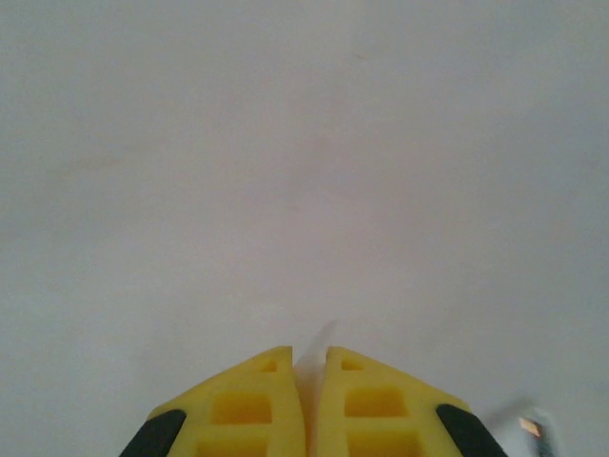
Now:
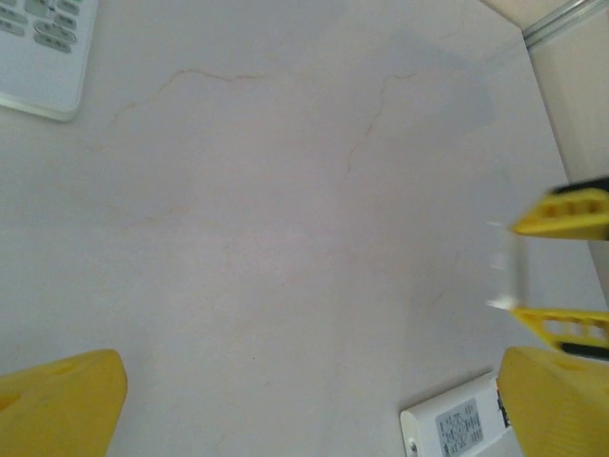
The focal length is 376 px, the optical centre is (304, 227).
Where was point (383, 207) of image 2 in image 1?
[348, 242]
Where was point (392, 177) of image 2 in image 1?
[361, 198]
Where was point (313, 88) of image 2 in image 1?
[235, 124]
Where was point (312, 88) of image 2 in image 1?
[234, 124]
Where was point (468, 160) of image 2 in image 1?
[485, 130]
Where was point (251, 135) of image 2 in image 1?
[157, 217]
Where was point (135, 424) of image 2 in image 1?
out of view
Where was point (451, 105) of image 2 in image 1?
[453, 62]
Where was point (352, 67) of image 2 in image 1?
[291, 72]
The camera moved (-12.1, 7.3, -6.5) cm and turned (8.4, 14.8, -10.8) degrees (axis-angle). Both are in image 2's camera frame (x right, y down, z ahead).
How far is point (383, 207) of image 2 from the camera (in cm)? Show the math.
Match in image 1: (348, 242)
Lens distortion: small
With the camera's turn undone = (348, 242) rotated by (-8.4, -14.8, 10.8) degrees = (242, 297)
Parallax in x = 242 - 383 = -141 px
Pixels from centre = 242 - 304 = -62 px
Depth = (focal length · move right - pixels from centre · move ahead) / parallax = (376 · (-12.1) - (-62) · (-6.5)) / (-141) = (-4549.6 - 403) / (-141) = -4952.6 / (-141) = 35.1 cm
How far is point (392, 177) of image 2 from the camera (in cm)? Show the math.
Match in image 1: (361, 198)
Lens distortion: small
With the camera's turn undone = (361, 198) rotated by (-8.4, -14.8, 10.8) degrees = (263, 255)
Parallax in x = 263 - 392 = -129 px
Pixels from centre = 263 - 304 = -41 px
Depth = (focal length · move right - pixels from centre · move ahead) / parallax = (376 · (-12.1) - (-41) · (-6.5)) / (-129) = (-4549.6 - 266.5) / (-129) = -4816.1 / (-129) = 37.3 cm
